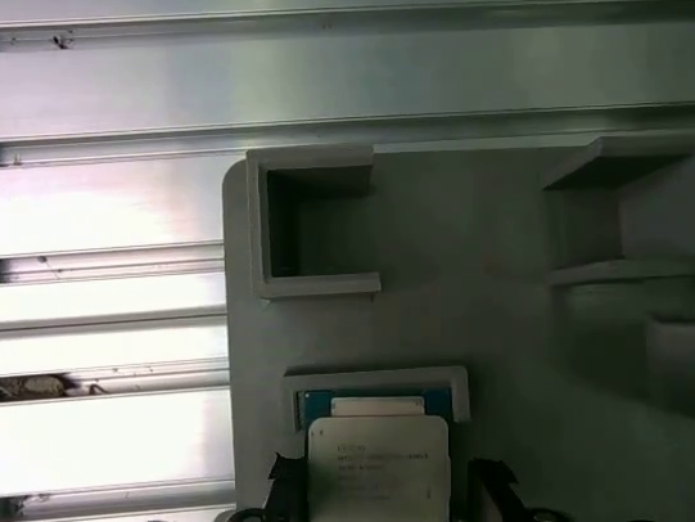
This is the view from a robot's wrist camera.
Prompt: The spot at x=515, y=250 and the spot at x=439, y=73: distance? (in millimetres)
Response: The Euclidean distance from the spot at x=515, y=250 to the spot at x=439, y=73 measures 68 mm.

Prompt: What's the camera depth reading for the spot at x=25, y=287? (in millimetres)
Response: The distance between the lens and the spot at x=25, y=287 is 173 mm.

Prompt: Find the distance between the spot at x=657, y=338 and the spot at x=258, y=203. (in millimetres)
Response: The distance of the spot at x=657, y=338 from the spot at x=258, y=203 is about 137 mm.

Prompt: I need the actual distance from the spot at x=523, y=481 to the spot at x=103, y=252, not the on-screen one. (in millimetres)
Response: Straight-line distance, the spot at x=523, y=481 to the spot at x=103, y=252: 162 mm.

Prompt: From the camera, how far is the spot at x=258, y=203? (in millimetres)
Response: Relative to the camera, the spot at x=258, y=203 sits at a depth of 131 mm.

